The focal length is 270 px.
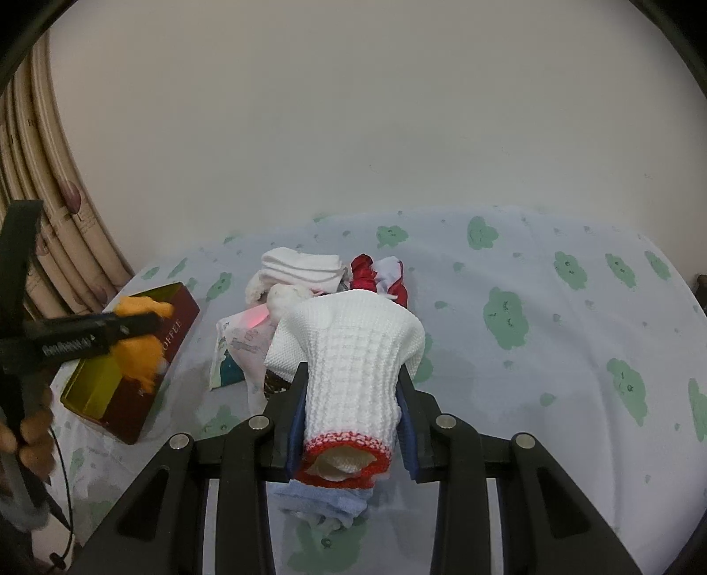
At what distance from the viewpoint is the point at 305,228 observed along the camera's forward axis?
1.324 feet

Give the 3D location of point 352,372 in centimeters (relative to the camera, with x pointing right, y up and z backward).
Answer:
(0.0, -2.6, -9.5)

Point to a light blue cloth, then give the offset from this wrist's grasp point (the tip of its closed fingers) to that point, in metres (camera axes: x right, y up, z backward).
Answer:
(326,505), offset (-0.014, -0.063, 0.025)

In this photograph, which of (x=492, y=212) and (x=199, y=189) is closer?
(x=492, y=212)

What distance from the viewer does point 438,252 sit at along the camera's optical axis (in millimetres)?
286

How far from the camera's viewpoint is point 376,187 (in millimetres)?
357

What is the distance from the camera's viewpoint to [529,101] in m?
0.213

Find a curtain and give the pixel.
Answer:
(57,220)

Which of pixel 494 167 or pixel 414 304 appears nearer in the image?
pixel 414 304

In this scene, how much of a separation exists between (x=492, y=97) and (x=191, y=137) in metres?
0.451

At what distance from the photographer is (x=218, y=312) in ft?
0.999

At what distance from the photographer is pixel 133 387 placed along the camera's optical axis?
193mm

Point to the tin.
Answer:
[127, 410]

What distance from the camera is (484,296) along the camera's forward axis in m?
0.225

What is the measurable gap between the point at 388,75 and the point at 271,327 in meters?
0.314

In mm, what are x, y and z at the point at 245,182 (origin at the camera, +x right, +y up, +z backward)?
(-175, 193, -390)

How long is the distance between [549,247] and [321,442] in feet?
1.027

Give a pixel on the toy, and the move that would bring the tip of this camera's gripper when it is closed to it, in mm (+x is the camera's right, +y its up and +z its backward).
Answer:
(137, 340), offset (-159, 7, -23)

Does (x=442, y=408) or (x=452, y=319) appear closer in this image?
(x=442, y=408)

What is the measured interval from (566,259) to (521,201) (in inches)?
4.68

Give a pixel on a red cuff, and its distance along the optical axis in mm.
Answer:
[347, 440], 73 mm

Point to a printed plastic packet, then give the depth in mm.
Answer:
[239, 349], 207 mm

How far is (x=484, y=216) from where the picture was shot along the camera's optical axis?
31.4cm
